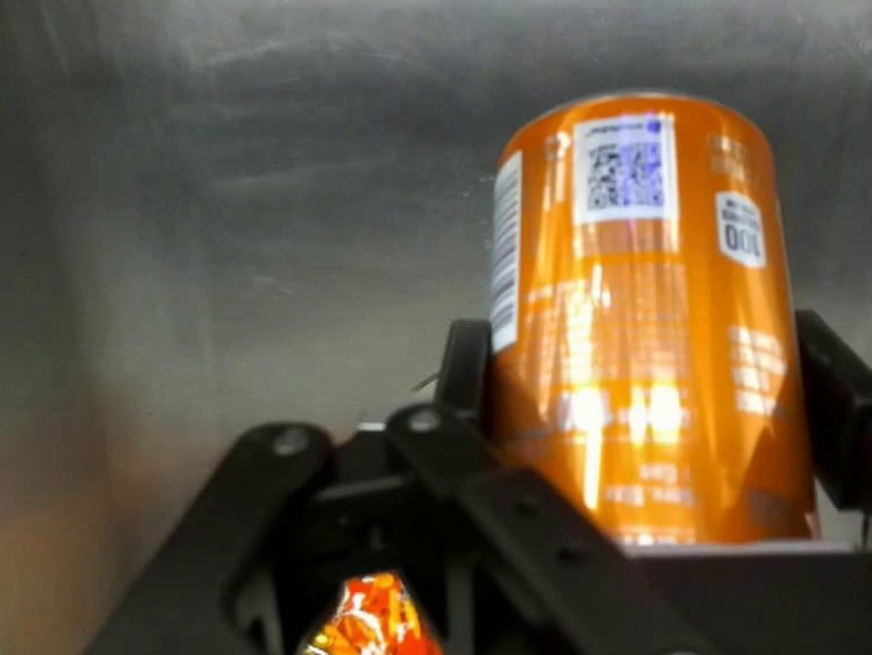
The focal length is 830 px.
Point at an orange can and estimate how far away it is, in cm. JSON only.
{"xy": [645, 366], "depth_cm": 13.1}
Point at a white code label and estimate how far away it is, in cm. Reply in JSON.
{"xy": [741, 229], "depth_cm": 14.5}
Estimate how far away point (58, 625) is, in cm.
32.7
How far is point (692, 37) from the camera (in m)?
0.309
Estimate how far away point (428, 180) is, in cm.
33.8
